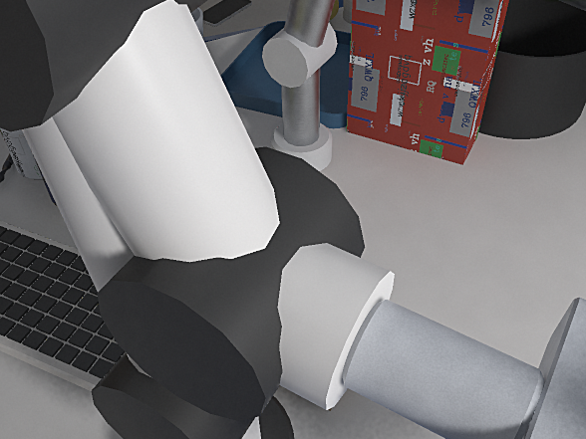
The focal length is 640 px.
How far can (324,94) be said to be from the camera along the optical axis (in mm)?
886

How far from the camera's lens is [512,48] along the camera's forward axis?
932mm

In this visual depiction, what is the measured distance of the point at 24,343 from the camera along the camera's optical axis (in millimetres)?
587

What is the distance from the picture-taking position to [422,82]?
0.73m

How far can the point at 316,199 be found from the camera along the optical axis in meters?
0.31

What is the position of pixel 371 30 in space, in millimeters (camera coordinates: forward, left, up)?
(719, -86, 208)

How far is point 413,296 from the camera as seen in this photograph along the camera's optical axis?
639mm

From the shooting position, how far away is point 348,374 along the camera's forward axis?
287 millimetres

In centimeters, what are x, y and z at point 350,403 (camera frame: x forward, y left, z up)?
(55.6, -5.0, -16.0)

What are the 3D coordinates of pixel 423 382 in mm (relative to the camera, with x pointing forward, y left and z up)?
(272, -55, -70)

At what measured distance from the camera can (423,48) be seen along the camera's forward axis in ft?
2.31

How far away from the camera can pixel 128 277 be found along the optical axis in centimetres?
27.7
